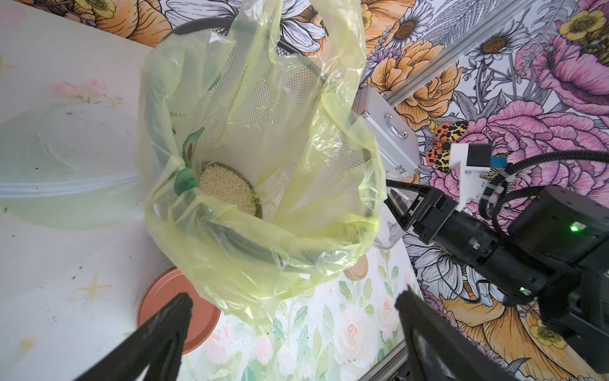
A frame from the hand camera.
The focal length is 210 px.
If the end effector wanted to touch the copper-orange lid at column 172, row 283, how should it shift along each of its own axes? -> 13.4 cm left, 10.3 cm down and 9.6 cm forward
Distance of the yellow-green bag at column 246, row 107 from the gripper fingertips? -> 26.4 cm
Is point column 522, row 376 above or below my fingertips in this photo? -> Below
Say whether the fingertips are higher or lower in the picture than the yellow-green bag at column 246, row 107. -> Lower
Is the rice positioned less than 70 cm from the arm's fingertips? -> Yes
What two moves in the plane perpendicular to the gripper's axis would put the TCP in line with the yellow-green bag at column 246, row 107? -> 7.2 cm left and 4.2 cm up
